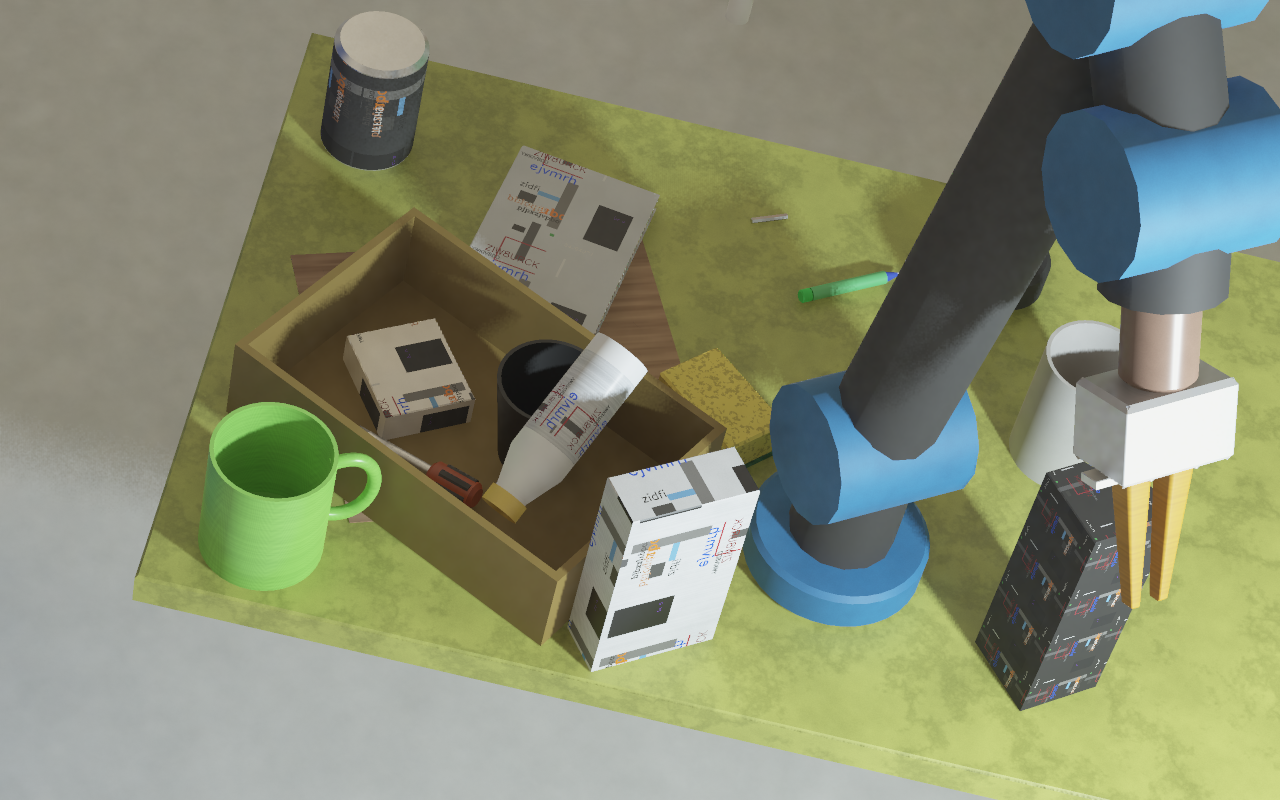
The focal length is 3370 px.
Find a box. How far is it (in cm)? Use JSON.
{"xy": [408, 379], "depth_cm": 248.8}
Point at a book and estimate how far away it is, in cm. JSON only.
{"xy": [565, 233], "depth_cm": 263.3}
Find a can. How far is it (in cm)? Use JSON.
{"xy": [374, 90], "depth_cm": 259.3}
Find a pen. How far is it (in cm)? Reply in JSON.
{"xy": [845, 286], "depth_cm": 266.2}
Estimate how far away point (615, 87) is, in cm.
388.5
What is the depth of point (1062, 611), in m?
2.341
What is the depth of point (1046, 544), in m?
2.339
